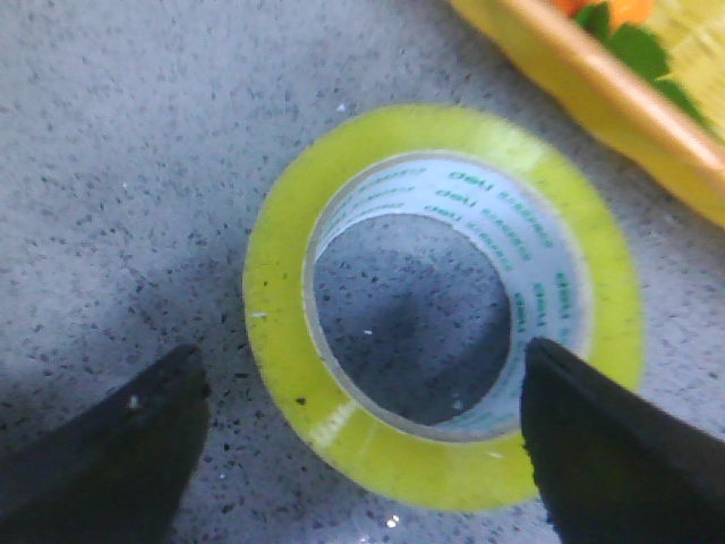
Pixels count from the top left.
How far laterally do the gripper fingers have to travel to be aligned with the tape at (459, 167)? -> right 2.9 cm
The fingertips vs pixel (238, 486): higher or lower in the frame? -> higher
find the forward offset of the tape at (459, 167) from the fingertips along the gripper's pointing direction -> 6.3 cm
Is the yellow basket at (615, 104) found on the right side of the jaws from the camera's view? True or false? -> true
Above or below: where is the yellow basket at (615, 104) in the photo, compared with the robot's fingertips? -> above
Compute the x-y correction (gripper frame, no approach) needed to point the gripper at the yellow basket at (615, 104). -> right 7.7 cm; up 5.3 cm
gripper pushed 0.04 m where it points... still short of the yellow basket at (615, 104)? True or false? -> true
